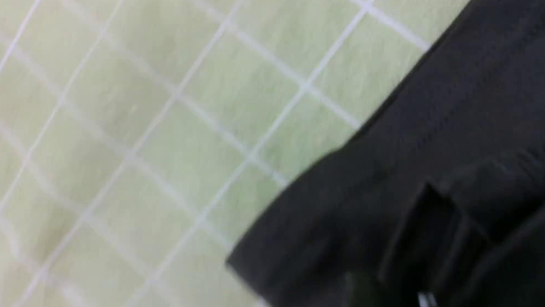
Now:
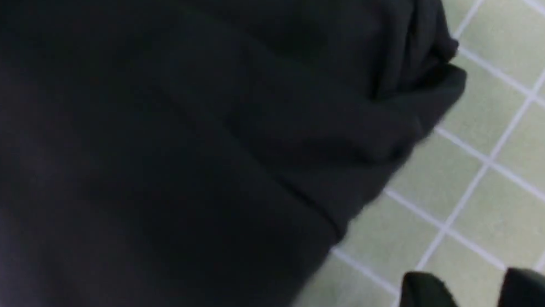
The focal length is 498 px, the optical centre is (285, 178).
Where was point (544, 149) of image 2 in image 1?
out of view
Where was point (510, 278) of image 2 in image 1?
on the gripper
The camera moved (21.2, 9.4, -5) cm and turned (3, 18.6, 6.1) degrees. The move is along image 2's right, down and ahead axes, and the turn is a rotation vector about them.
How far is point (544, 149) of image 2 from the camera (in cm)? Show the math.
Same point in image 1: out of view, so can't triangulate
Estimated depth ≈ 25.0 cm
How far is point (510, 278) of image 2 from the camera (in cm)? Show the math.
Same point in image 1: it moves with the camera, so can't triangulate
Estimated depth ≈ 10.5 cm
